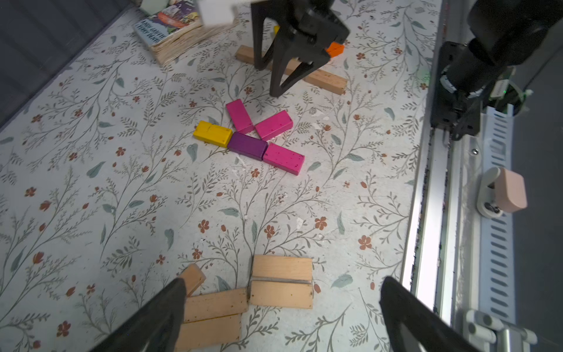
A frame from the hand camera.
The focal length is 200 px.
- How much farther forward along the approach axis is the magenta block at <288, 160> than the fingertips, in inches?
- 8.5 inches or so.
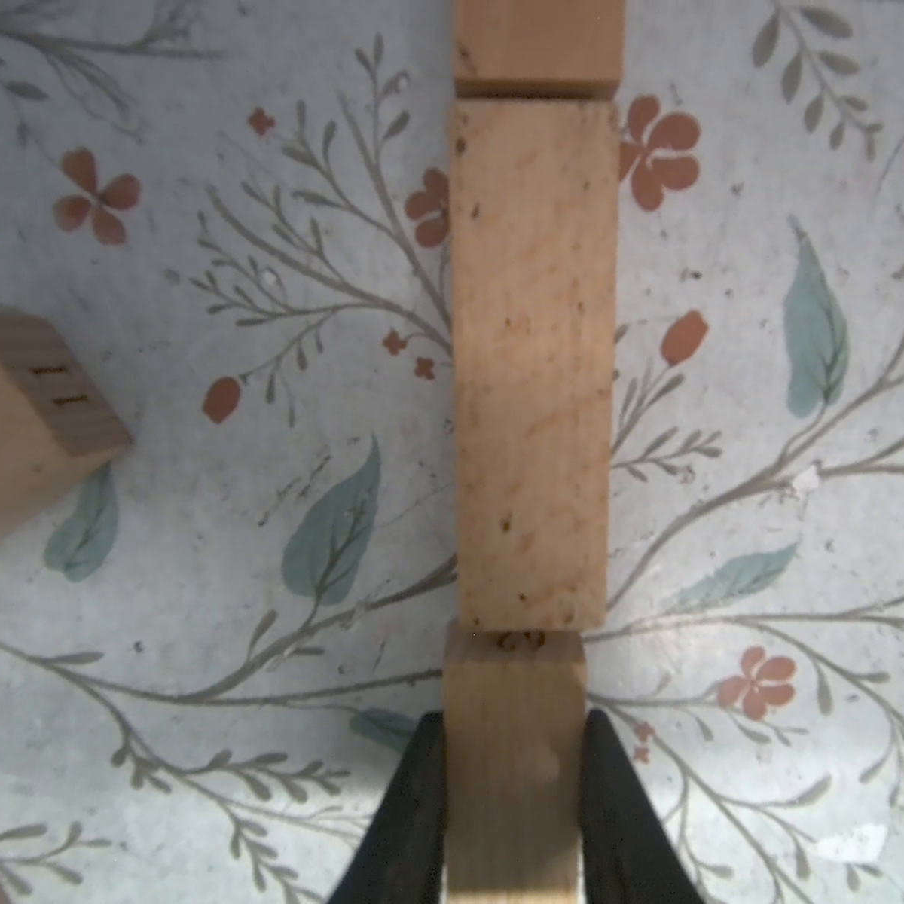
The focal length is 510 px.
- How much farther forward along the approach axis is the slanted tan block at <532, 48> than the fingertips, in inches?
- 0.9 inches or so.
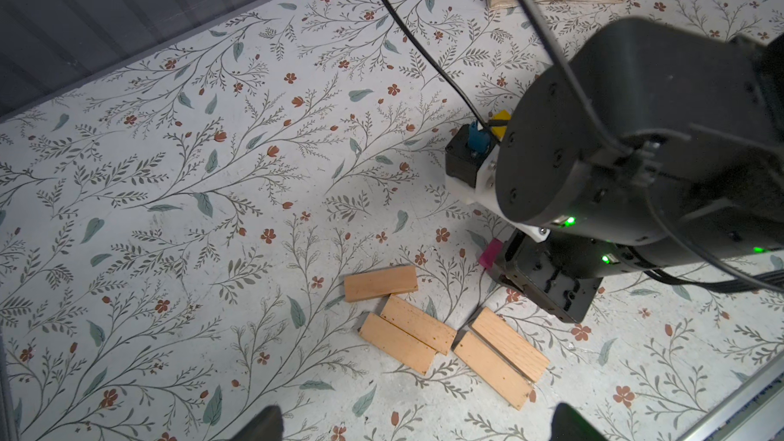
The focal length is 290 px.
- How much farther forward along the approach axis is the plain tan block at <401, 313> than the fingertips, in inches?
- 6.7 inches or so.
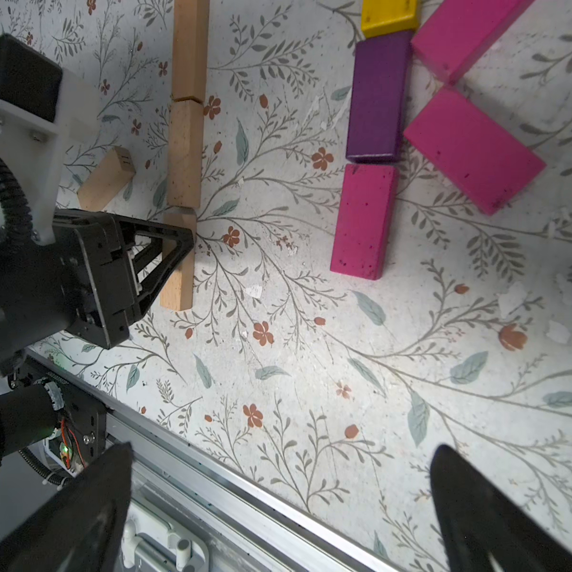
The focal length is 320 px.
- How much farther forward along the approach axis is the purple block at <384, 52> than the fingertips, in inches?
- 5.7 inches or so.
